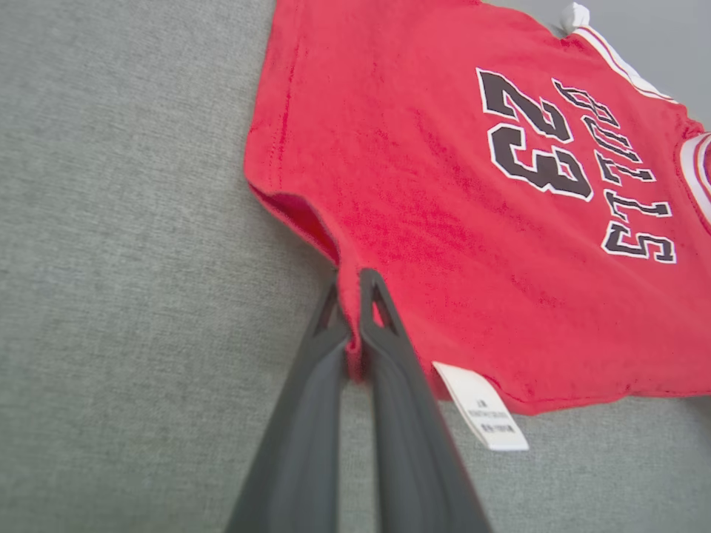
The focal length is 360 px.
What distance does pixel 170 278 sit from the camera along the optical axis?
0.144m

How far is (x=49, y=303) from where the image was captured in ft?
0.417

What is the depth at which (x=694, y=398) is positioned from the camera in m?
0.226

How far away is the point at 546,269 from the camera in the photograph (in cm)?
20.0

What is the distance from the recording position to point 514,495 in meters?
0.171

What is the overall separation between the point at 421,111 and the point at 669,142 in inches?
10.45

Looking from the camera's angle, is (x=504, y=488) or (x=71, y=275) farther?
(x=504, y=488)

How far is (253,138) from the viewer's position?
0.167 m

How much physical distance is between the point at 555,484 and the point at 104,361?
212 mm

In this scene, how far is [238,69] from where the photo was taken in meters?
0.182

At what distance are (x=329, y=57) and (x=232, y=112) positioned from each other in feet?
0.235

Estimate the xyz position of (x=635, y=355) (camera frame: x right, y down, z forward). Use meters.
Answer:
(0.160, 0.051, 0.201)

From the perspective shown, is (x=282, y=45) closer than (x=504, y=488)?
No

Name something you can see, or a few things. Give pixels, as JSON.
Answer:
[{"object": "label", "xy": [481, 406]}]

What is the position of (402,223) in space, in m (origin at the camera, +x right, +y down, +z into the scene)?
(0.024, -0.022, 0.184)

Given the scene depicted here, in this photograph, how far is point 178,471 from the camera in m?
0.133

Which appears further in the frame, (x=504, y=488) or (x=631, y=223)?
(x=631, y=223)
